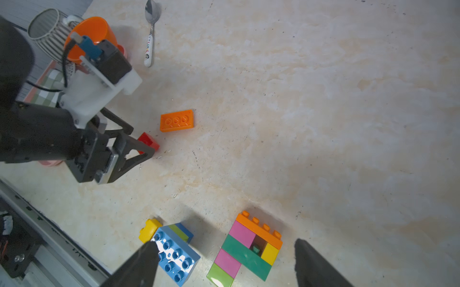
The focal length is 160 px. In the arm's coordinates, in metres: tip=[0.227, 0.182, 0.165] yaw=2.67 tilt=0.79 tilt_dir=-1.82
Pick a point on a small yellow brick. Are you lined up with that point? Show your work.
Small yellow brick: pixel (149, 230)
Spot straight below the gripper: (248, 223)
Gap right in the picture ≈ -0.156 m
Gap up in the picture ≈ -0.015 m
Picture right, in the arm's axes = (cos(yaw), sin(yaw)) = (cos(2.67), sin(2.67)) = (-0.891, 0.454)
Picture up, in the arm's axes = (-sin(yaw), cos(yaw)) = (-0.454, -0.891)
Move = gap right × picture right + gap up × picture up = -0.156 × (-0.891, 0.454) + (-0.015) × (-0.454, -0.891) = (0.146, -0.057) m
Target = tip + move = (0.227, 0.182) + (0.146, -0.057) = (0.373, 0.125) m
Distance to move = √(0.146² + (-0.057)²) = 0.157 m
Lined up (within 0.02 m)? 0.157 ≥ 0.02, so no
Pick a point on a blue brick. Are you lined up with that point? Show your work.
Blue brick: pixel (174, 258)
Spot straight below the gripper: (248, 223)
Gap right in the picture ≈ -0.085 m
Gap up in the picture ≈ -0.036 m
Picture right, in the arm's axes = (cos(yaw), sin(yaw)) = (cos(2.67), sin(2.67)) = (-0.891, 0.454)
Picture up, in the arm's axes = (-sin(yaw), cos(yaw)) = (-0.454, -0.891)
Move = gap right × picture right + gap up × picture up = -0.085 × (-0.891, 0.454) + (-0.036) × (-0.454, -0.891) = (0.092, -0.007) m
Target = tip + move = (0.227, 0.182) + (0.092, -0.007) = (0.319, 0.175) m
Distance to move = √(0.092² + (-0.007)²) = 0.092 m
Lined up (within 0.02 m)? 0.092 ≥ 0.02, so no
